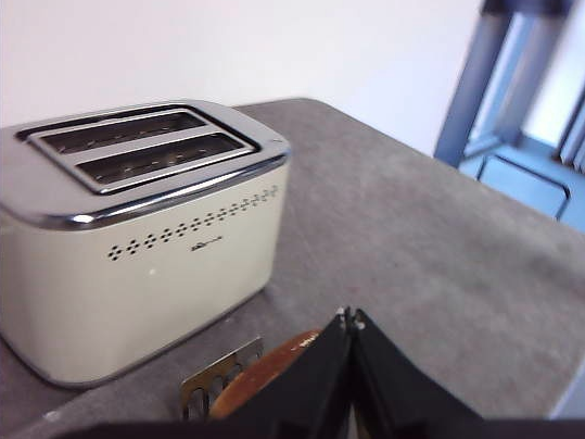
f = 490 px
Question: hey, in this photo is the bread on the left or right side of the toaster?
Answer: Right

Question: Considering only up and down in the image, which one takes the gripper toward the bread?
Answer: Down

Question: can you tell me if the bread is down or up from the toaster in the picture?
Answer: Down

